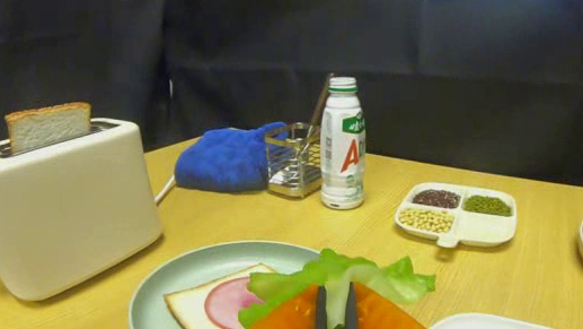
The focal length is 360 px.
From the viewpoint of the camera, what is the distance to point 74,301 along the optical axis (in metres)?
0.308

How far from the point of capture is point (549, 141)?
50.5 centimetres

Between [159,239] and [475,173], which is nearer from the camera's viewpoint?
[159,239]

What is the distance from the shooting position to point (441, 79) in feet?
1.952

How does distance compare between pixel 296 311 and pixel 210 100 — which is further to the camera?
pixel 210 100

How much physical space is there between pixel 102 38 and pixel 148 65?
7.85 inches

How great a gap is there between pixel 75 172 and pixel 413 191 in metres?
0.458

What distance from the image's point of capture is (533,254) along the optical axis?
13.82 inches

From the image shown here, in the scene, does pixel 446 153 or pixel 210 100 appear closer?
pixel 446 153

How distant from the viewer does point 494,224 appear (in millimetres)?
409

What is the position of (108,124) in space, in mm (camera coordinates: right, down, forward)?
(-221, -48, 394)

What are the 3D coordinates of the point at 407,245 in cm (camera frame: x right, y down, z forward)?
(13.9, 11.7, 41.9)

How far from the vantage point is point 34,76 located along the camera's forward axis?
2.582 ft

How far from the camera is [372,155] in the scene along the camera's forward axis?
739 mm

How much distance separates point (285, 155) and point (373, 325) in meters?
0.476

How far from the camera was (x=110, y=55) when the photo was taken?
951 mm

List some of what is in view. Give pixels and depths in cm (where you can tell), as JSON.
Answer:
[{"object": "bread", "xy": [193, 309], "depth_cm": 27.5}, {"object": "toaster", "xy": [57, 207], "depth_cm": 30.9}, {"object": "greens", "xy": [339, 278]}]

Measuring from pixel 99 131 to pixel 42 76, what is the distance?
2.277ft
